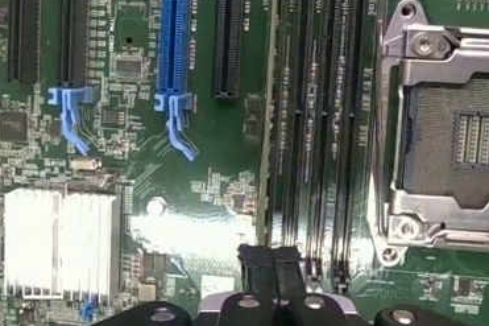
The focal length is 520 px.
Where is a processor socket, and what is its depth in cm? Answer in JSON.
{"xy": [477, 170], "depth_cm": 19.6}
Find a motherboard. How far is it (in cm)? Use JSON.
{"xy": [348, 23], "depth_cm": 19.7}
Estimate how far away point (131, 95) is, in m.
0.207
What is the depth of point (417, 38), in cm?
19.0
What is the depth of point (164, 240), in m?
0.210
